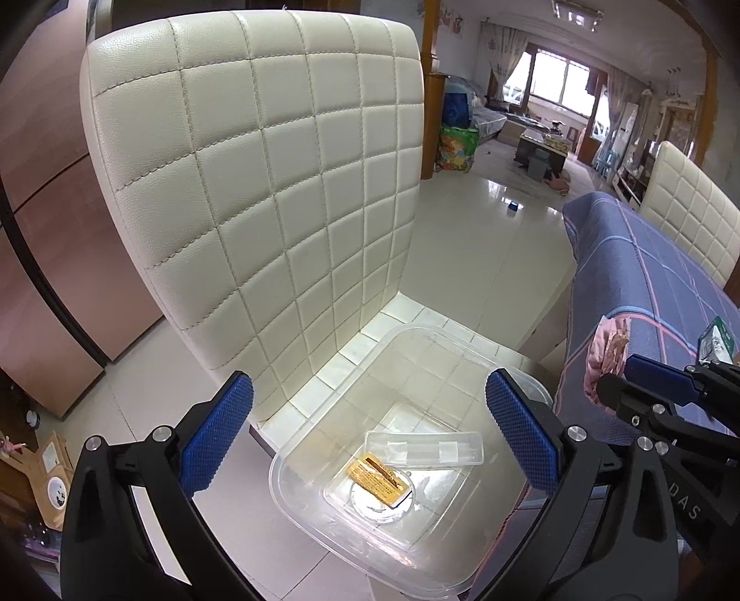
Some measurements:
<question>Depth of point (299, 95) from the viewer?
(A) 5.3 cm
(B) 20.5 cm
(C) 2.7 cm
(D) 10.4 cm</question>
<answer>B</answer>
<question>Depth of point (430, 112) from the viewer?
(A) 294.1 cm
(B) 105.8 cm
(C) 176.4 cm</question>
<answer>C</answer>
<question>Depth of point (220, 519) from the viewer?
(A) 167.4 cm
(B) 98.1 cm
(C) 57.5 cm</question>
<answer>C</answer>
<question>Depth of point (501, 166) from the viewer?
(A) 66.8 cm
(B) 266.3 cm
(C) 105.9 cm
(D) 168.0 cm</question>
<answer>B</answer>
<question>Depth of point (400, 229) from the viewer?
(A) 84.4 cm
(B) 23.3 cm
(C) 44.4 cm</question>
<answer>C</answer>
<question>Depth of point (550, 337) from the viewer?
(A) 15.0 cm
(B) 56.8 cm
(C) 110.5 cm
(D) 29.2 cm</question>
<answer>B</answer>
